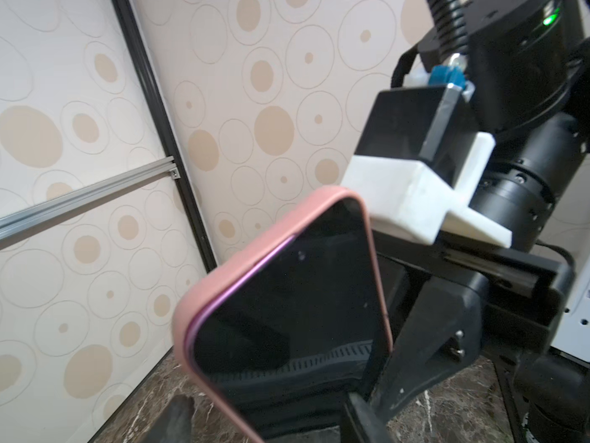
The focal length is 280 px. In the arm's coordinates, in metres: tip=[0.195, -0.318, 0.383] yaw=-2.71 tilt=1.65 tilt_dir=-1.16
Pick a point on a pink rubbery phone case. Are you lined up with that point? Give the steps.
Pink rubbery phone case: pixel (203, 297)
Where the gripper would land if it went straight down: (262, 411)
Offset right in the image ≈ -0.005 m
Offset up in the image ≈ -0.002 m
Image right, in the arm's axes = (cos(yaw), sin(yaw)) = (cos(-2.71), sin(-2.71)) = (-0.908, -0.418)
Image up, in the arm's axes = (-sin(yaw), cos(yaw)) = (0.418, -0.908)
Move = offset right × image right + offset up × image up = -0.005 × (-0.908, -0.418) + (-0.002) × (0.418, -0.908) = (0.004, 0.004) m
New position = tip + move = (0.195, -0.318) + (0.004, 0.004) = (0.199, -0.314) m
Length of the move = √(0.004² + 0.004²) = 0.006 m
Lined up (within 0.02 m)? 0.006 < 0.02, so yes
